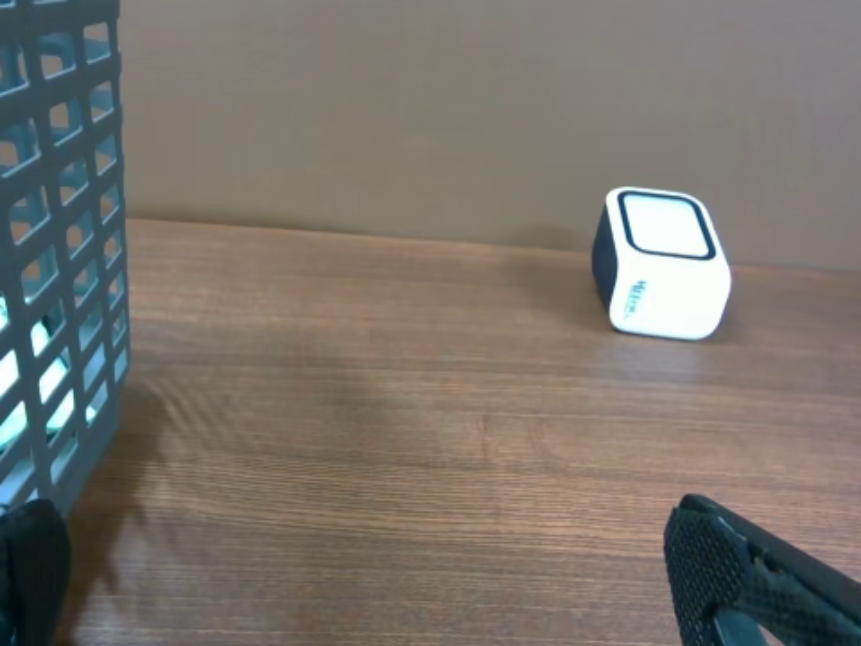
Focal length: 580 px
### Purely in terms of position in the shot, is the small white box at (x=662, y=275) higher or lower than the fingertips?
higher

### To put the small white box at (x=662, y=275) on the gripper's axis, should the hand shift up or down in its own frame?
down

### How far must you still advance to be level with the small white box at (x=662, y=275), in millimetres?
361 mm

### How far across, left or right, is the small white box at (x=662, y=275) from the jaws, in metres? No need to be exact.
0.23 m to the right

